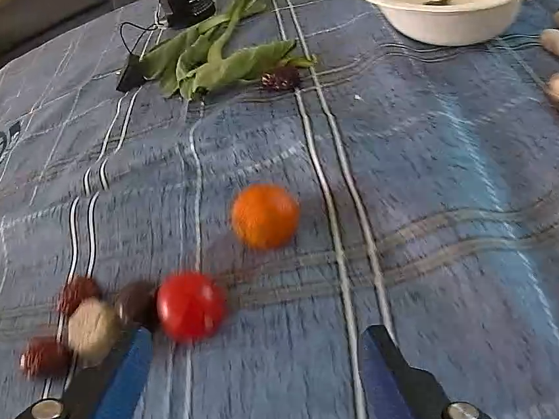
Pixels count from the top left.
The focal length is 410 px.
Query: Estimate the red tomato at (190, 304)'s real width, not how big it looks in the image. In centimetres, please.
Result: 3.0cm
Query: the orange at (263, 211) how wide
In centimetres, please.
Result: 3.1cm
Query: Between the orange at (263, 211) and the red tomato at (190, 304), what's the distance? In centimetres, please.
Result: 5.2cm
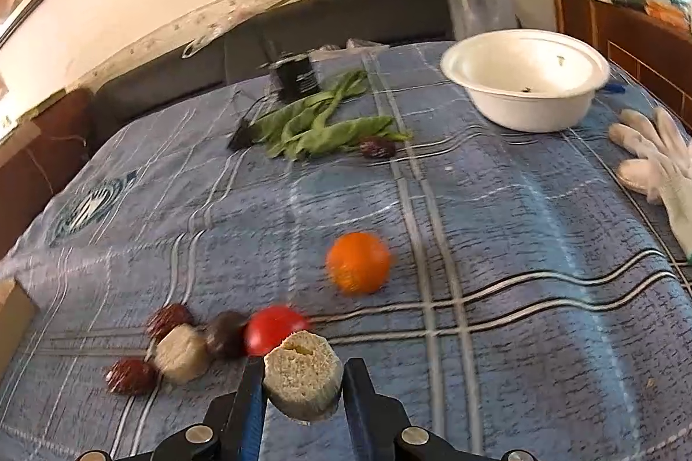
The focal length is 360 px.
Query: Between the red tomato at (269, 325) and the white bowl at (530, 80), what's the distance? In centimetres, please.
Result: 32.3cm
